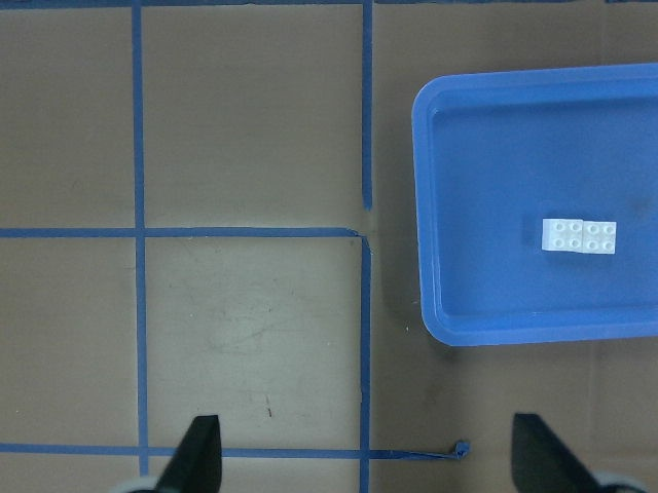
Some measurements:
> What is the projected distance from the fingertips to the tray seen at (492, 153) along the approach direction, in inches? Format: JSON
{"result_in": 14}
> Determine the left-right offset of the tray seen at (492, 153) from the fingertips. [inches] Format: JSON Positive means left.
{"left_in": -6}
